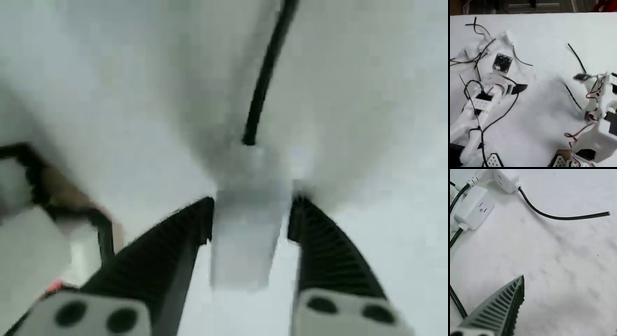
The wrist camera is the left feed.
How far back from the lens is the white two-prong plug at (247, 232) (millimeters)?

122

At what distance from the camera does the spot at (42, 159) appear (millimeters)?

181

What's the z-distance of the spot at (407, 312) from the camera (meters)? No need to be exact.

0.15

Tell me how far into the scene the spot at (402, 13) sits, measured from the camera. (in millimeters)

77

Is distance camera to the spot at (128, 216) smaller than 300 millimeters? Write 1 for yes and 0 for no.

1

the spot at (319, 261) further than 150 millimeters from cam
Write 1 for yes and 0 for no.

0

